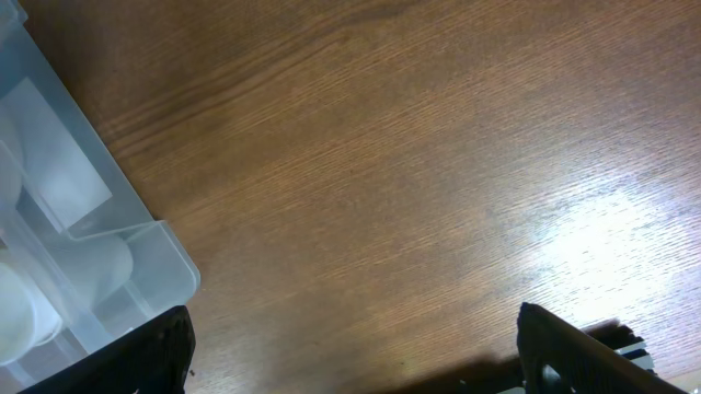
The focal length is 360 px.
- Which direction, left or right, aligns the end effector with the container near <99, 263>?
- Left.
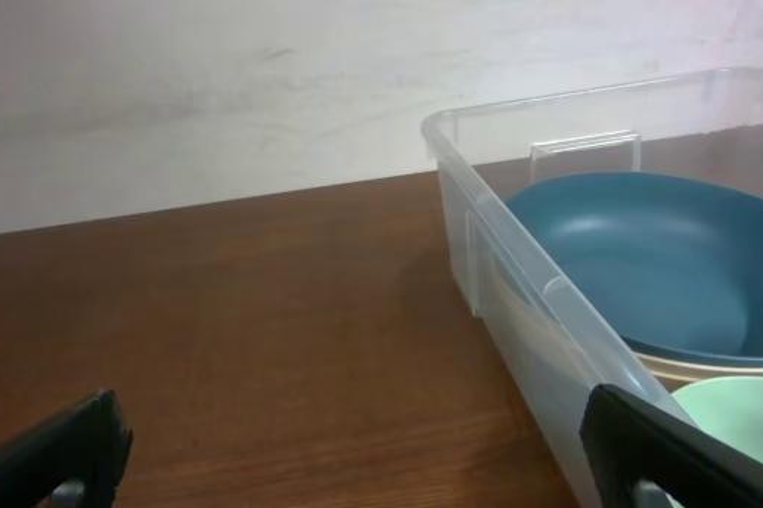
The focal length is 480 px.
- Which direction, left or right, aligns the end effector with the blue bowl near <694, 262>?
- Right.
